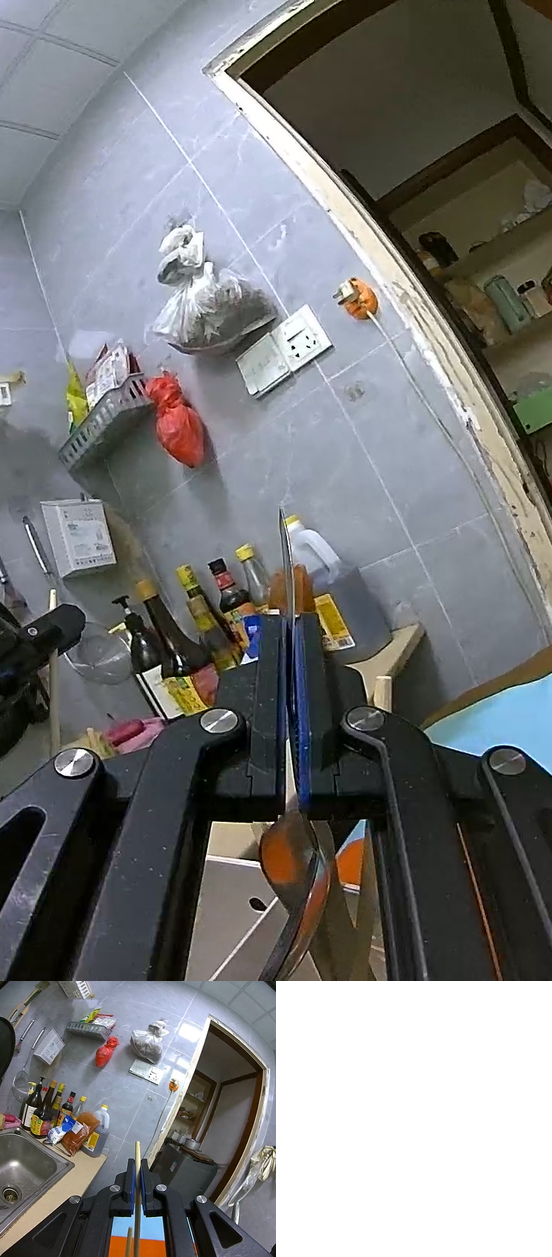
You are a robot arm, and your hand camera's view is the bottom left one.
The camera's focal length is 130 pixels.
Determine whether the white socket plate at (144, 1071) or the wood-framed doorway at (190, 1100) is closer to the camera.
the white socket plate

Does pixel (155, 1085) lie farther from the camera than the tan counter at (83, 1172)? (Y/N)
Y

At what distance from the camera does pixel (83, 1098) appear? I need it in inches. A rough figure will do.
25 in

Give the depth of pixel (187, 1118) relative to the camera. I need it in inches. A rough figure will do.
78 in

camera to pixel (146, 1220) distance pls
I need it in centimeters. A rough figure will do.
30 cm

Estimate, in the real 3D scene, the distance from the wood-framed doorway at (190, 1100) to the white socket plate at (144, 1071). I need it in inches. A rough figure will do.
64 in

